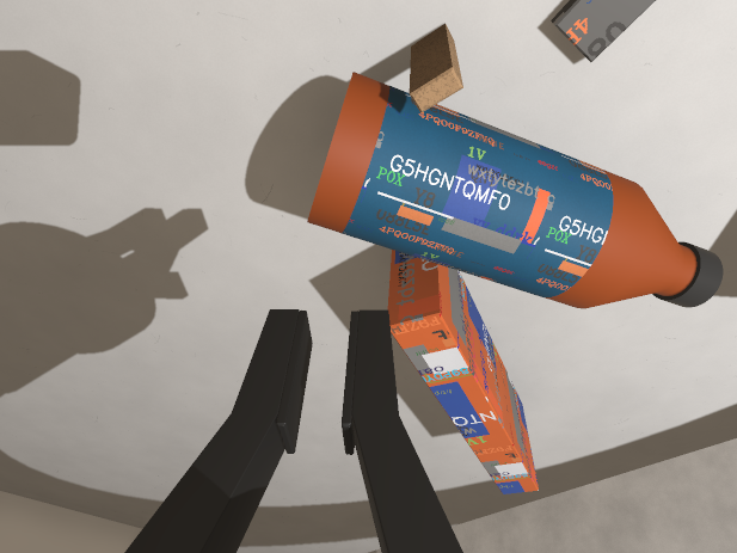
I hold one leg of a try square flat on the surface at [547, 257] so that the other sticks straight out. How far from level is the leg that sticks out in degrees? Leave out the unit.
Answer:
82
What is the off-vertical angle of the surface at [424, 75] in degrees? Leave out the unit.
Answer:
0
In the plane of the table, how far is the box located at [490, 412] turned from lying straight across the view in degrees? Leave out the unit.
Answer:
63
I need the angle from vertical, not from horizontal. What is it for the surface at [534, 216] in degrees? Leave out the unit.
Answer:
58
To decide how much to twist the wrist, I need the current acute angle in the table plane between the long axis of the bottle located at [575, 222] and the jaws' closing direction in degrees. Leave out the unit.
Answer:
20
